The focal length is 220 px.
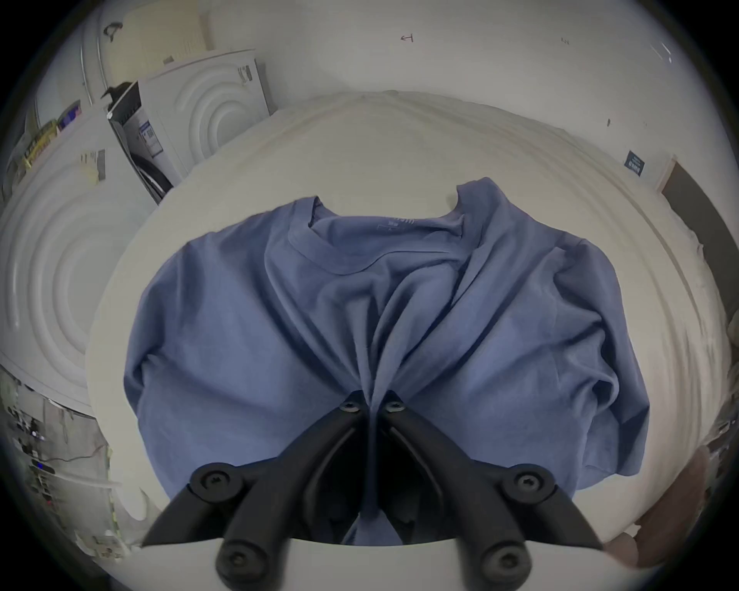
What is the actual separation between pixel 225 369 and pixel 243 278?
2.70 inches

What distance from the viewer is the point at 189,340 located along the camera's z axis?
13.2cm

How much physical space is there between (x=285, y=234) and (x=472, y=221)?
15.5 centimetres

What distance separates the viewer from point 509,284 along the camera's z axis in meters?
0.132

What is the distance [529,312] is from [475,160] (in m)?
0.221

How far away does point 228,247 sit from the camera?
0.552 ft

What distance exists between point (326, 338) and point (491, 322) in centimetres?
10.3

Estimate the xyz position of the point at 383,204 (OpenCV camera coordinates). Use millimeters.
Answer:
(12, -84, 190)

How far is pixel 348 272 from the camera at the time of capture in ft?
0.490

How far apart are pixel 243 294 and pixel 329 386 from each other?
0.298 ft

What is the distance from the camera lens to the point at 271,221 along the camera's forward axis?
184 millimetres

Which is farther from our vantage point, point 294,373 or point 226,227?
point 226,227

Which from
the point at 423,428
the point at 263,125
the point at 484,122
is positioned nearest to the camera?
the point at 423,428

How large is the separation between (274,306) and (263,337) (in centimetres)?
2.3

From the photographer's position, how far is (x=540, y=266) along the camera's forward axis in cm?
13.1

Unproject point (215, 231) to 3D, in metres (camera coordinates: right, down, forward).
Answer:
(-0.167, -0.070, 0.193)

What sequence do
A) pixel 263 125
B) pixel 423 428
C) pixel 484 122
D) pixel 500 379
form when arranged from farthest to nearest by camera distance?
pixel 263 125
pixel 484 122
pixel 500 379
pixel 423 428

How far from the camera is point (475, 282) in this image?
13.2 centimetres

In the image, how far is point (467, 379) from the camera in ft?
0.352

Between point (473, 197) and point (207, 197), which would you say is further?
point (207, 197)

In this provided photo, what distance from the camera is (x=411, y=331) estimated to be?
4.81 inches

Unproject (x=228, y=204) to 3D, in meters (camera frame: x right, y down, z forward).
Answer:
(-0.177, -0.115, 0.222)

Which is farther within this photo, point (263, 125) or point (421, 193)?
point (263, 125)
